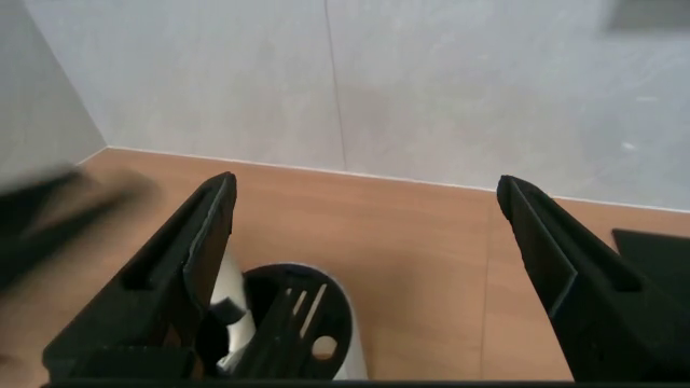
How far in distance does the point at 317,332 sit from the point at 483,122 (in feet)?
1.639

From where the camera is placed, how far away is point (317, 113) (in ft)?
2.459

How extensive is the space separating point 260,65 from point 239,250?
382mm

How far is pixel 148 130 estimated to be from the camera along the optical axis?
38.68 inches

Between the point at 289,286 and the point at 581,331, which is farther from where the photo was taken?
the point at 289,286

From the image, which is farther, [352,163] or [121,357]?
[352,163]

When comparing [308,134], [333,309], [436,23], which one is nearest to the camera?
[333,309]

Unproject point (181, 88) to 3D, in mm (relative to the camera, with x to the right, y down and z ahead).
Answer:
(-386, -253, 841)

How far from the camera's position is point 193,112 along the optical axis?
0.877m

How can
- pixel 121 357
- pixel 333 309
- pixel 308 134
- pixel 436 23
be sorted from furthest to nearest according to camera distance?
1. pixel 308 134
2. pixel 436 23
3. pixel 333 309
4. pixel 121 357

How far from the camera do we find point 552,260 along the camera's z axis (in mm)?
93

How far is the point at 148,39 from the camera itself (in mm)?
784

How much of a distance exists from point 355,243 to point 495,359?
308 millimetres

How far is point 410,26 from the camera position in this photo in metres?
0.580

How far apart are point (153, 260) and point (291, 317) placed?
254 mm

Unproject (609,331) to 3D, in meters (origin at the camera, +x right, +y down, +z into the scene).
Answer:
(0.056, 0.029, 0.072)

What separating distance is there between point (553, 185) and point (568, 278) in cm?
67.7

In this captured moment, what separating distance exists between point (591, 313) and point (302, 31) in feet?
2.207

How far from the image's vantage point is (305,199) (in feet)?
2.602

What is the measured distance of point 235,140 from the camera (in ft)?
2.908

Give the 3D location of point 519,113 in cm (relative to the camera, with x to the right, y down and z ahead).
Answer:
(30.8, -13.9, 60.5)

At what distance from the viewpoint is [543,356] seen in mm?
461

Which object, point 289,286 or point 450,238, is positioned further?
point 450,238
